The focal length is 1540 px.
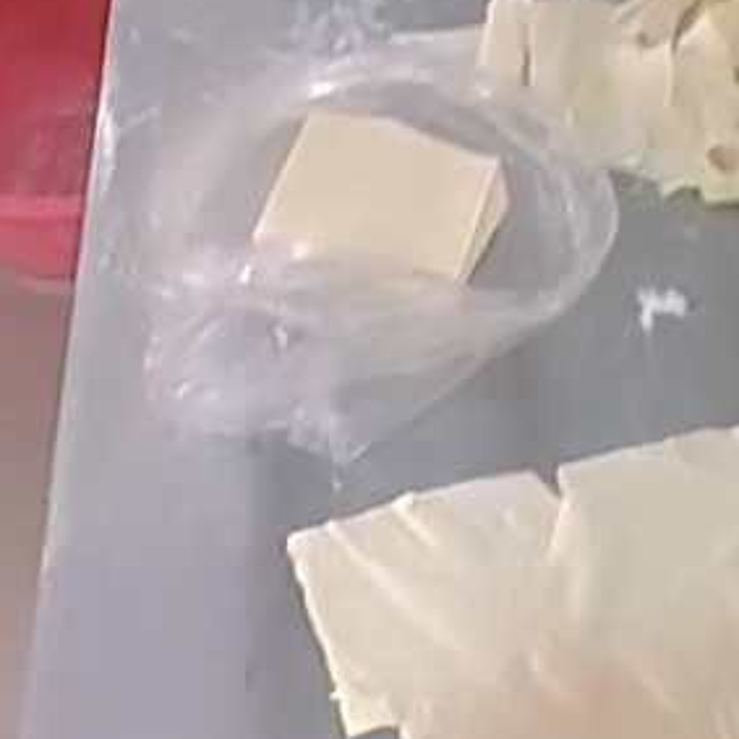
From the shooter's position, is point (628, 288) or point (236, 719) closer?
point (236, 719)

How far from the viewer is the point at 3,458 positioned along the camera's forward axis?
1.543 m

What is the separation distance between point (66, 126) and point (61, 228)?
440 mm

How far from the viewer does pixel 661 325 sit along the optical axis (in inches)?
26.40

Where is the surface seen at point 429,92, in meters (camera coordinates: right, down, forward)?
(0.027, -0.124, 0.686)

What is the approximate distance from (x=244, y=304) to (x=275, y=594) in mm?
110

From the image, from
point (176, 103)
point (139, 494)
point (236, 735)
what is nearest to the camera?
point (236, 735)

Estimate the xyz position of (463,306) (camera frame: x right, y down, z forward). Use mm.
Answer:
(35, -23, 572)

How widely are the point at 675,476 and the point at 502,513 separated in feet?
0.243

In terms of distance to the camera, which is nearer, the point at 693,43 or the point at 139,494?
the point at 139,494

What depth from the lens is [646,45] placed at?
788 millimetres

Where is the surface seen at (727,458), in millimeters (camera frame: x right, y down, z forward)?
(147, 36, 625)

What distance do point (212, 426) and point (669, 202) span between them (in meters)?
0.257

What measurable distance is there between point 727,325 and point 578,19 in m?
0.216

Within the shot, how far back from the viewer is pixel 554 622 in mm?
574

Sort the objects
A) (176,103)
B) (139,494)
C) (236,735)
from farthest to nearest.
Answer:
(176,103)
(139,494)
(236,735)

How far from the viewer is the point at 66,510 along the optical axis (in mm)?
612

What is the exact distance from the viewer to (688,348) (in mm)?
663

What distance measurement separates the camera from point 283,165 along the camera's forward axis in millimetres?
702

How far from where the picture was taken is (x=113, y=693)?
56.1cm

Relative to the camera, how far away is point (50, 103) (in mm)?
1978

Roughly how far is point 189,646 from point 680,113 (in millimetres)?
339

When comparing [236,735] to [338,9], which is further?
[338,9]
